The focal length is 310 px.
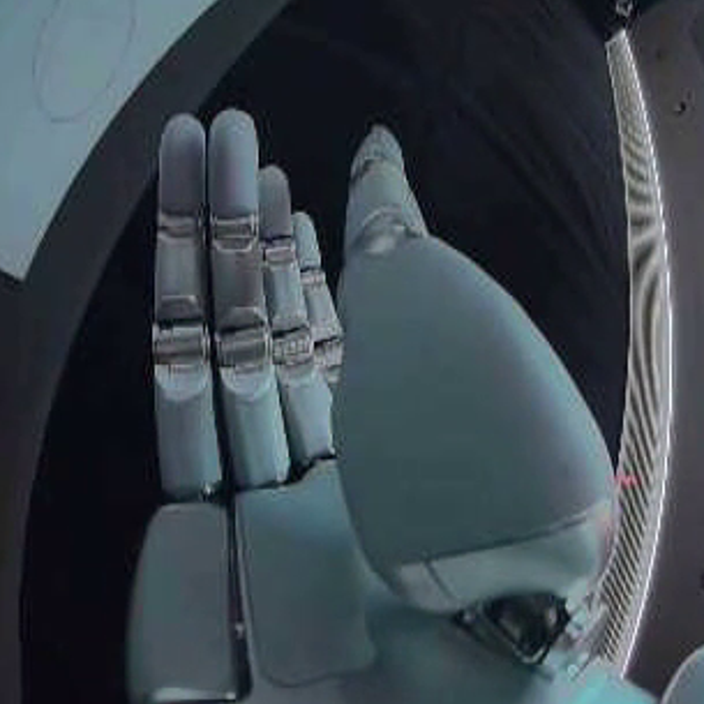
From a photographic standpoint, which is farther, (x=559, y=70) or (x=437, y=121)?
(x=559, y=70)

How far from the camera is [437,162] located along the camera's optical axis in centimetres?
61.5

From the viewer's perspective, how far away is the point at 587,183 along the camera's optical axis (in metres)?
0.88

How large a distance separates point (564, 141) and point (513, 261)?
571 mm

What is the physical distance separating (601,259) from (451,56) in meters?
0.81

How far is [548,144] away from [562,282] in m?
0.40

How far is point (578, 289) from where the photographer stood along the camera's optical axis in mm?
811

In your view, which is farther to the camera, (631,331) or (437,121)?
(631,331)

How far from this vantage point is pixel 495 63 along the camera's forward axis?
0.71 metres

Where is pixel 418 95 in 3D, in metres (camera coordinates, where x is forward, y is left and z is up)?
(0.599, -0.148, 0.471)

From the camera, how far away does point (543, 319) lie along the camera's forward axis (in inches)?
28.99

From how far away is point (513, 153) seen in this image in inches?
28.30

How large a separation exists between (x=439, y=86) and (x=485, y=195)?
254 millimetres

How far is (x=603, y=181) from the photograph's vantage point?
94.9 cm

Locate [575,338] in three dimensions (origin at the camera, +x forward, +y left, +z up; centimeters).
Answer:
(79.5, -67.7, 0.6)

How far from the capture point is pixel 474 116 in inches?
26.26

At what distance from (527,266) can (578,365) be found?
33.0 cm

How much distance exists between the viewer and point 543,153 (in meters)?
0.78

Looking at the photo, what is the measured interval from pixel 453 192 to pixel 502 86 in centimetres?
43.0

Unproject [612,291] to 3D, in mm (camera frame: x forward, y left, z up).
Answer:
(916, -996, 138)
